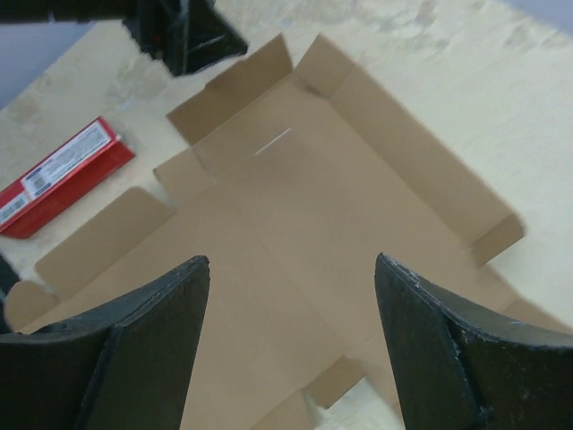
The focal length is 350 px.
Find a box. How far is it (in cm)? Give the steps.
Position in the image: (70, 172)
Endpoints: (42, 161), (73, 202)
Size in the image = sqrt((73 - 42)^2 + (202 - 161)^2) = 51 px
Real size: about 6.1 cm
Depth = focal length * real size / size in the image = 350 * 6.1 / 51 = 41.9 cm
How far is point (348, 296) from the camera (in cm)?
39.3
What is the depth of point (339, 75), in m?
0.442
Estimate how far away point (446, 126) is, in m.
0.434
